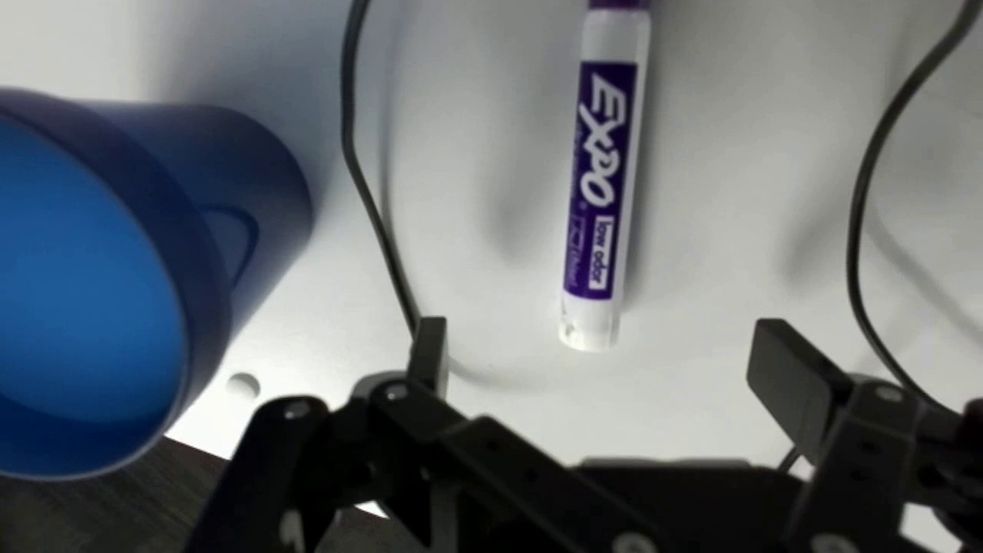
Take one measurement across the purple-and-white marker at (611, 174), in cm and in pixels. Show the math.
True size ≈ 1.7 cm
Edges: (574, 171), (634, 177)
Size in pixels = √((634 − 574)² + (177 − 171)²) = 60 px
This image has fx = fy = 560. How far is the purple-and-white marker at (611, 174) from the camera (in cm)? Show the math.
Distance from the camera = focal length × true size / size in pixels = 560 × 1.7 / 60 = 15.9 cm
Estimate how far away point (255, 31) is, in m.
0.165
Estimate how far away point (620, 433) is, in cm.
20.1
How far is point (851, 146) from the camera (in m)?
0.161
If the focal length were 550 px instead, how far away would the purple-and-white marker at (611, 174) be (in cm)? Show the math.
Distance from the camera = focal length × true size / size in pixels = 550 × 1.7 / 60 = 15.6 cm
